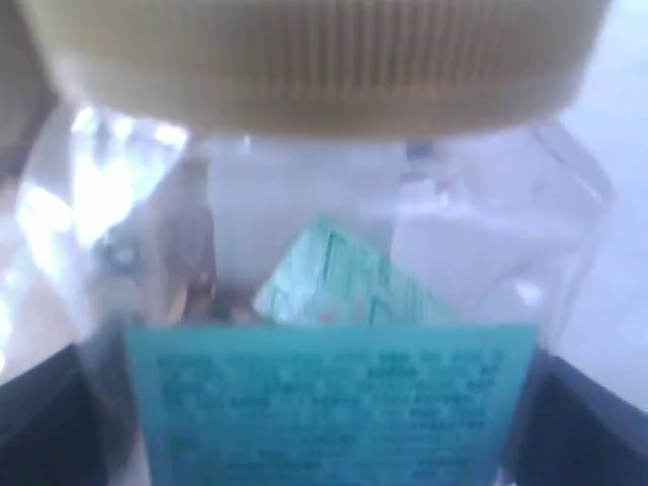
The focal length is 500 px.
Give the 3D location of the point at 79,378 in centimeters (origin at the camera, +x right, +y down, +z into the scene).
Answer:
(-4.1, 2.7, 8.5)

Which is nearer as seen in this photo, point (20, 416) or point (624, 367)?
point (20, 416)

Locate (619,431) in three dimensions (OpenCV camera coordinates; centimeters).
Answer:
(4.4, 3.2, 7.6)

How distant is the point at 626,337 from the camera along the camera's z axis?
0.630 ft

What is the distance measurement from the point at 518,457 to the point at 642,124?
204 mm

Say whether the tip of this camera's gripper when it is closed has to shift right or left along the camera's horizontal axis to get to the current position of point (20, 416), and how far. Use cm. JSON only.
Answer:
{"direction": "left", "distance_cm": 4.3}

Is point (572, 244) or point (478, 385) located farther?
point (572, 244)

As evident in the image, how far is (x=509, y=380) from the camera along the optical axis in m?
0.084

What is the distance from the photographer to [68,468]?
0.267 feet

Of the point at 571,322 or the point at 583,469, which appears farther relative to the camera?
the point at 571,322

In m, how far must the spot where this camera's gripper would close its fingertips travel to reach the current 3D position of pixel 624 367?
0.133

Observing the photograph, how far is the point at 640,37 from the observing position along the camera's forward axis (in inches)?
10.70

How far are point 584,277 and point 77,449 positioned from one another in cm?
19.3

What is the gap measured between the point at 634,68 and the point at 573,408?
241mm

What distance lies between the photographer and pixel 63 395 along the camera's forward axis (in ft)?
0.260

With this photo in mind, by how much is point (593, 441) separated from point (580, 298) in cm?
14.1

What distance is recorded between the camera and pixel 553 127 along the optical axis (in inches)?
9.89

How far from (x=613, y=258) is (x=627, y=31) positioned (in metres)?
0.145

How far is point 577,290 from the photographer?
0.671 ft

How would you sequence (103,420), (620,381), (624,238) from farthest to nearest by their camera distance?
(624,238) > (620,381) > (103,420)

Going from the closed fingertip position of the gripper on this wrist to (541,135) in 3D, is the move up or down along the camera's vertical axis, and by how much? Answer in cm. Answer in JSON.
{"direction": "up", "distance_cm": 7.4}

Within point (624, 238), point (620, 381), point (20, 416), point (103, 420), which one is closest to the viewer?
point (20, 416)

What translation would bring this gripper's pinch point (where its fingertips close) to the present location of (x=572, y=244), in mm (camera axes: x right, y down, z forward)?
(107, -22, 95)

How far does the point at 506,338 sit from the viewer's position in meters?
0.082

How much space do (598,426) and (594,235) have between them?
15.9 cm

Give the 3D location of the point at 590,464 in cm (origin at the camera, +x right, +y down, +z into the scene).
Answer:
(4.1, 3.7, 7.6)

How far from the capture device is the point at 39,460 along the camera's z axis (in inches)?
2.84
